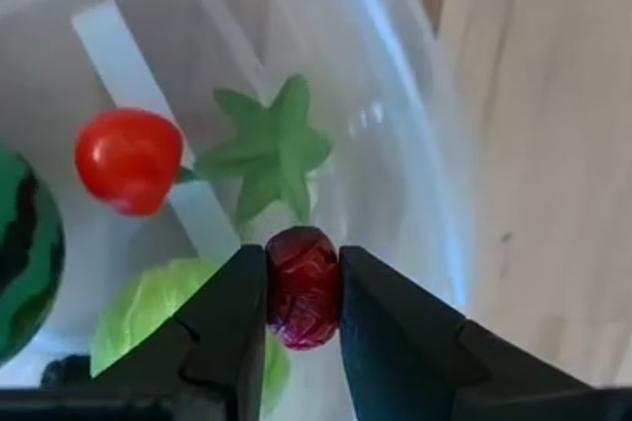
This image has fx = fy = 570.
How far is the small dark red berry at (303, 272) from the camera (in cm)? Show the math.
Real span ≈ 2.2 cm
Endpoints: (302, 226), (305, 349)
Span in the image = sqrt((305 - 302)^2 + (349 - 226)^2) = 123 px
Distance from the camera = focal length * real span / span in the image = 570 * 2.2 / 123 = 10.2 cm
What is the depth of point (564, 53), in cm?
14.6
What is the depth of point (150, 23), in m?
0.144
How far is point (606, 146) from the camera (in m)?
0.156
